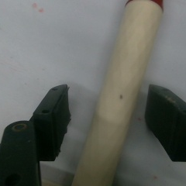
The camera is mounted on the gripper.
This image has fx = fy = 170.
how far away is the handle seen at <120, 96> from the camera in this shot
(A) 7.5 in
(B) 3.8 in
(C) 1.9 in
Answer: (B)
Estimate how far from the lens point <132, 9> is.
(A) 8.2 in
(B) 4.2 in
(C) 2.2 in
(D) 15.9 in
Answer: (B)
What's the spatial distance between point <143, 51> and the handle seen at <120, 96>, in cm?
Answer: 3.2 cm
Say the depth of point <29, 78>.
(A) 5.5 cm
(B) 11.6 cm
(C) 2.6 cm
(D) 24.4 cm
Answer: (B)
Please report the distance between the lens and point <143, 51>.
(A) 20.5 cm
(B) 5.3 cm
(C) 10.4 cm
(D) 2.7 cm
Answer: (C)
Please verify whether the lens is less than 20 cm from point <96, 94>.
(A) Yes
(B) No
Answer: (A)
